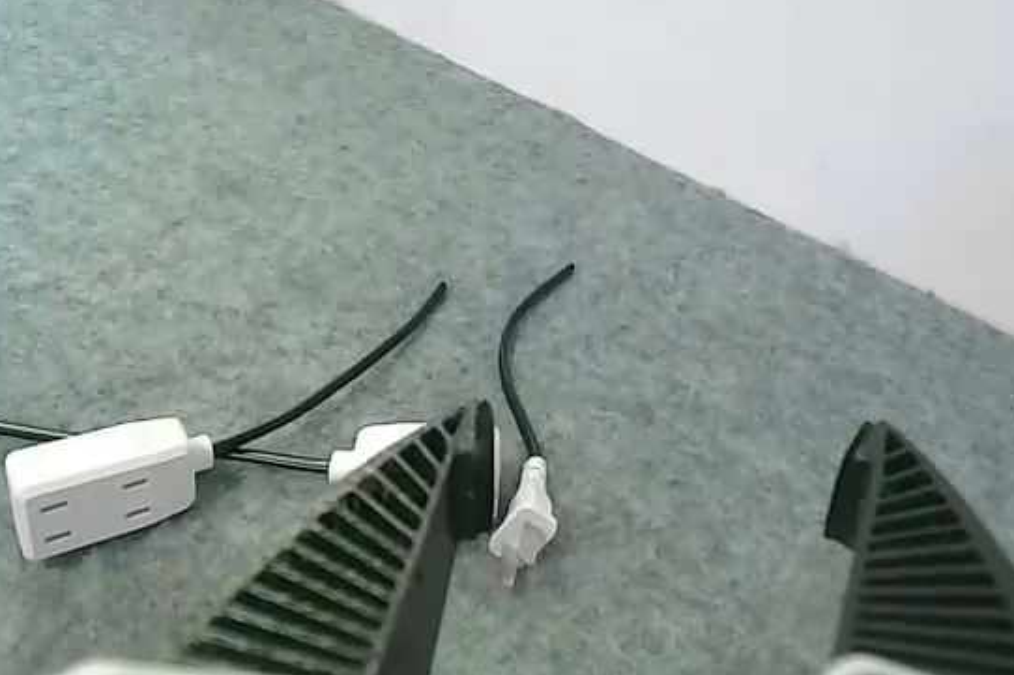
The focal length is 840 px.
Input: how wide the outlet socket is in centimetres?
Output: Approx. 3.3cm
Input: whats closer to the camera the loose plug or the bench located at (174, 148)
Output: The loose plug
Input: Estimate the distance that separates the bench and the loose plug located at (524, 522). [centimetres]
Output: Approx. 26.8cm
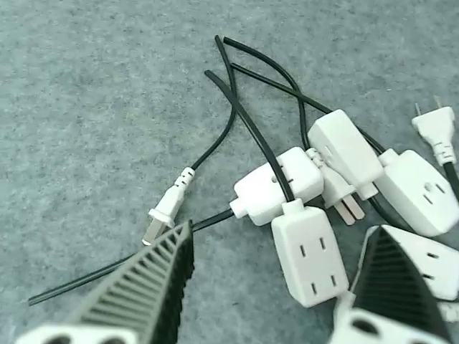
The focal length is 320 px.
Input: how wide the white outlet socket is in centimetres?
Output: Approx. 3.0cm
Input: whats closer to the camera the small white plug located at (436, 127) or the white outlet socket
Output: The white outlet socket
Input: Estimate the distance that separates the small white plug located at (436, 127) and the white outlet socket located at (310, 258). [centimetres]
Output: Approx. 11.3cm
